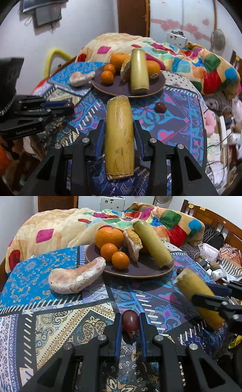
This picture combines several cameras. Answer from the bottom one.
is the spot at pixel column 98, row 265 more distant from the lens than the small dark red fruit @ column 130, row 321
Yes
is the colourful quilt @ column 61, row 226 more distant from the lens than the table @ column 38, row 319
Yes
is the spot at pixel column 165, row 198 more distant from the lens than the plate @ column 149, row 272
Yes
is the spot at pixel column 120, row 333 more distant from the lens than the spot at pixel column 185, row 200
No
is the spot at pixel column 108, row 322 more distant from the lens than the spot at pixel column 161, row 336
Yes
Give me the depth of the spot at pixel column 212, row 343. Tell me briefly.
Somewhere near 117 mm.
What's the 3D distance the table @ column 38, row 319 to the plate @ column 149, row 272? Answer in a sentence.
The distance is about 204 mm.
